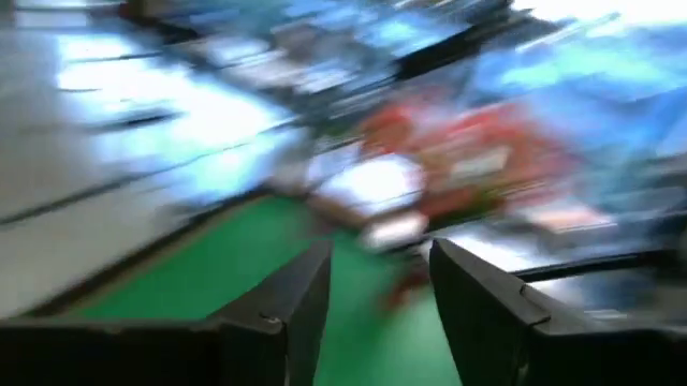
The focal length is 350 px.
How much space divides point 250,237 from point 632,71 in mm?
3230

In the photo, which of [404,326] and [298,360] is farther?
[404,326]

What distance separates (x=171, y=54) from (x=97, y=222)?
210.8 cm

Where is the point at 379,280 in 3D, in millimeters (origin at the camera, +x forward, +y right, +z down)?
(683, 64, 165)

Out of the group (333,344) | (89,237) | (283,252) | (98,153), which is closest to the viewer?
(333,344)

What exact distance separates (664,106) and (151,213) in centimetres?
362.6

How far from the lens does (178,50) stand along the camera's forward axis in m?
3.23

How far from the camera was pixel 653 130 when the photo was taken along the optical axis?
2.61m

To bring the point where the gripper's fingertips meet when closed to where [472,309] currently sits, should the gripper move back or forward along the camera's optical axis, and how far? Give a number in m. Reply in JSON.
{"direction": "back", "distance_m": 0.037}

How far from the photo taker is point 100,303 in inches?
17.78

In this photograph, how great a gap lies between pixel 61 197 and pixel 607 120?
3.66 metres

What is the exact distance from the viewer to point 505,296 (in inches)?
2.77

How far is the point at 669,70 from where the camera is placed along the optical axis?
2585 millimetres

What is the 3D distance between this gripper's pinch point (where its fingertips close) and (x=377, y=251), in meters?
0.66

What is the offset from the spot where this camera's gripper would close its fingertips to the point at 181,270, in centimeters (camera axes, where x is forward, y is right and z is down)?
(43.5, -27.0, 9.8)

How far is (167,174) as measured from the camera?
2.33 metres

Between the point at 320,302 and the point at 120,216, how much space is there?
6.999ft

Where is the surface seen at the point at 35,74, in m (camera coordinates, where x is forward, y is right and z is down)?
(2.747, -2.481, -0.974)

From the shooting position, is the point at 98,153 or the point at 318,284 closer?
the point at 318,284

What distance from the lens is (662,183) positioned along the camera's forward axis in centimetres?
243.3

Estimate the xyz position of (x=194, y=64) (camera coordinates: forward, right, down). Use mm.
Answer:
(3227, -1420, -1230)

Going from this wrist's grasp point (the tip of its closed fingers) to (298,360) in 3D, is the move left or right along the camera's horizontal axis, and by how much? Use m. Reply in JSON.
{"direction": "left", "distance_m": 0.020}

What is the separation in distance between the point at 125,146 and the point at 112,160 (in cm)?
23.0

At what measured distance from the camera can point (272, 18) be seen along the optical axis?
336.3 centimetres

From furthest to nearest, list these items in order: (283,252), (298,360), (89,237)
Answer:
(89,237)
(283,252)
(298,360)

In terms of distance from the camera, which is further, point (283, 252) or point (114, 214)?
point (114, 214)

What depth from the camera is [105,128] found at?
2.60m
